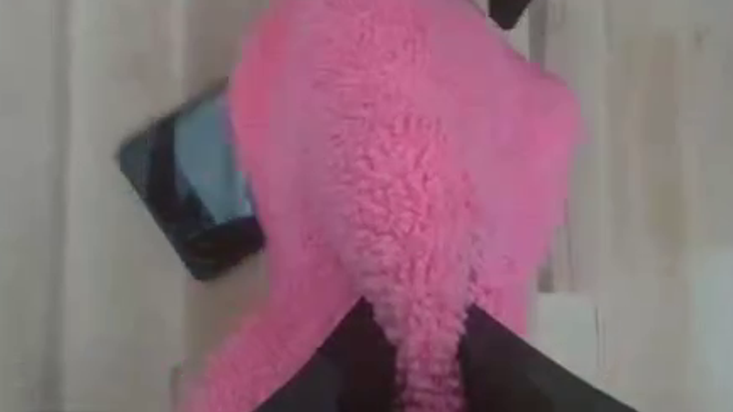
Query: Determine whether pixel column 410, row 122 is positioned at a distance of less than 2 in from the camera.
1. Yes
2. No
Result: 2. No
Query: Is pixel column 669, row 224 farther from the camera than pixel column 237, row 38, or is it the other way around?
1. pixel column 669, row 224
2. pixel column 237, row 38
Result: 1. pixel column 669, row 224
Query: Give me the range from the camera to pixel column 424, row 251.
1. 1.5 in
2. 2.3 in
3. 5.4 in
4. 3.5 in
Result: 4. 3.5 in
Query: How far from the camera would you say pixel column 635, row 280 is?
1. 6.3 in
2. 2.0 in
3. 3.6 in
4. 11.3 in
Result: 4. 11.3 in
